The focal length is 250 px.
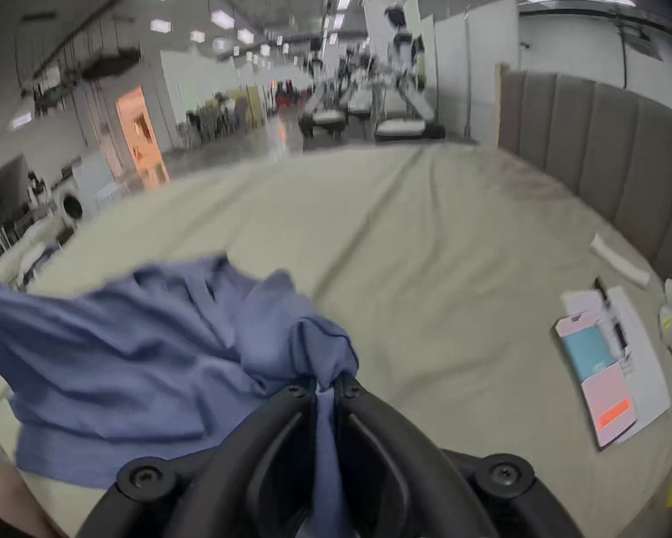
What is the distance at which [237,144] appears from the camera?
4.55 meters

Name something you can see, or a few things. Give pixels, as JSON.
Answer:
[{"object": "phone", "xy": [596, 382]}]

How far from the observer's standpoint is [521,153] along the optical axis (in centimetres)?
69.0

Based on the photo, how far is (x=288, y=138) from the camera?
3.99 metres

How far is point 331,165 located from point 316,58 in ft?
11.03

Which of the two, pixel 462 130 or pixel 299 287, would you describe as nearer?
pixel 299 287

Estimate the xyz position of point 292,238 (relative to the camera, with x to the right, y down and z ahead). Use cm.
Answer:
(-7.2, -5.0, 40.4)

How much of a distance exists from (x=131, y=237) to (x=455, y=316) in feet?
2.51

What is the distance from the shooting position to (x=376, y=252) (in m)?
0.35

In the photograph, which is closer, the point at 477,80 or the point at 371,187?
the point at 371,187

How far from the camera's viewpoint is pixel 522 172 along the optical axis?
59.1cm

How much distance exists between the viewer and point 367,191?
52.6cm

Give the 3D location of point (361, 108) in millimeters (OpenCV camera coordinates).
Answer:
(535, -3178, 4230)

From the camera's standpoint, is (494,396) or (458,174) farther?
(458,174)

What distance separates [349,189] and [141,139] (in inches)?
341.14

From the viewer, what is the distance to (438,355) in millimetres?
221

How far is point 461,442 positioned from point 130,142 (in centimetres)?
917.1

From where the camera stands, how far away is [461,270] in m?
0.31
